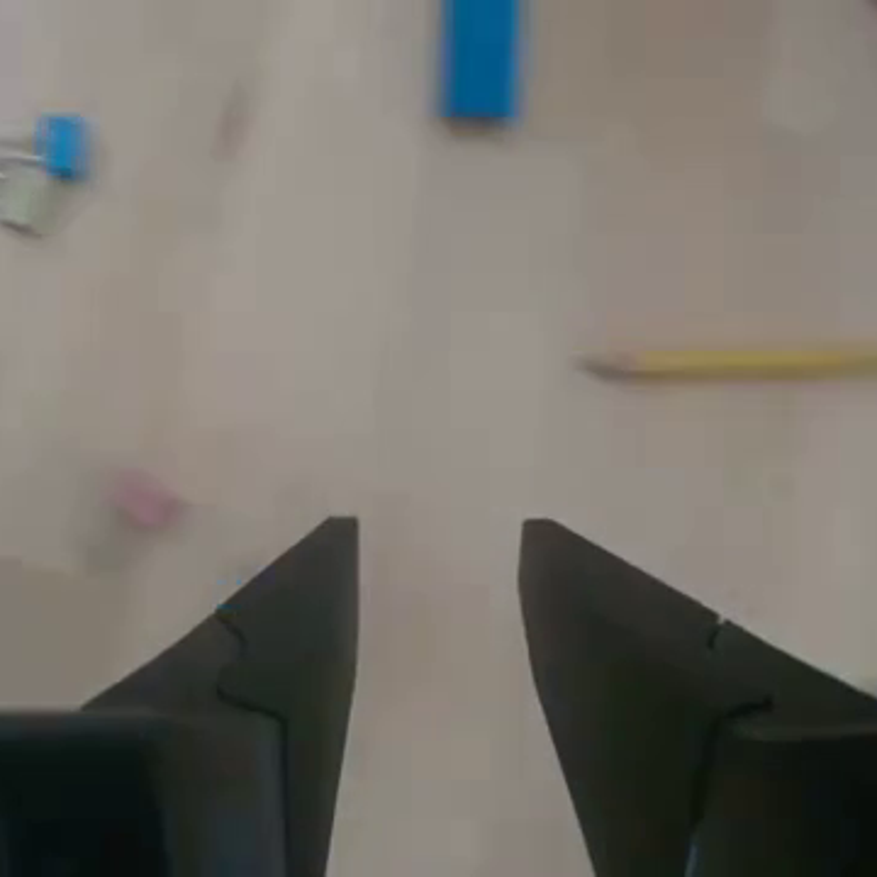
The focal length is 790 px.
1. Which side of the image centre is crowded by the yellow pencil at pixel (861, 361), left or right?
right
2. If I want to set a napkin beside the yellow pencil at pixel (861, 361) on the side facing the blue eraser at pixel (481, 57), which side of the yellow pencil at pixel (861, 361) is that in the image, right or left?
left
